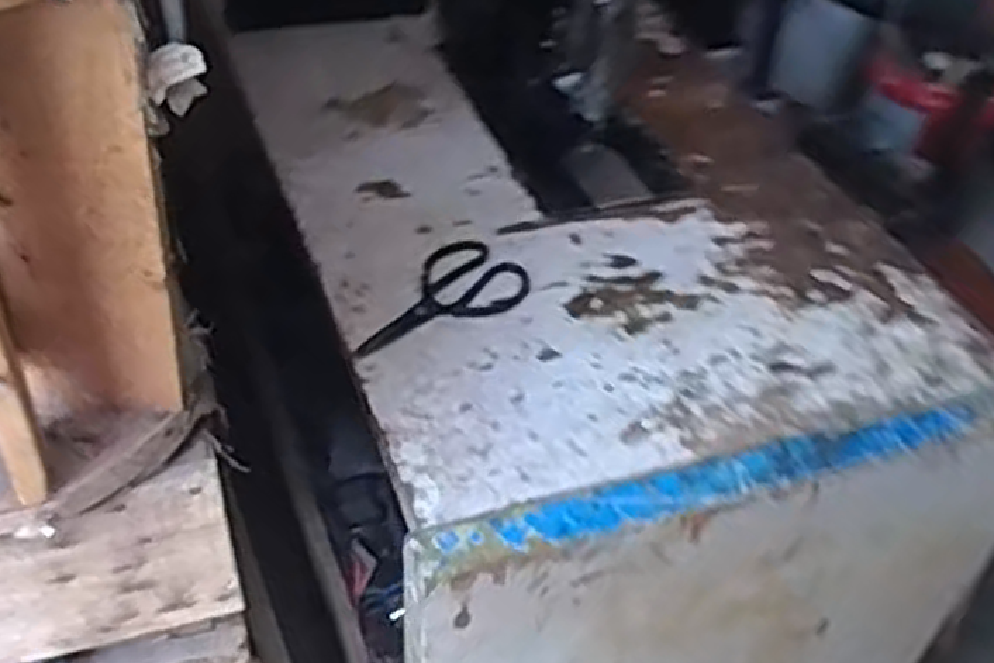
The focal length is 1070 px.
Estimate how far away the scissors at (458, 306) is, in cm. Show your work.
Edges: (355, 348), (529, 293)
Actual span across the view ≈ 17.2 cm
Span in pixels = √((529 − 355)² + (348 − 293)²) = 182 px
Distance from the camera = focal length × actual span ÷ span in pixels = 1070 × 17.2 ÷ 182 = 101.1 cm
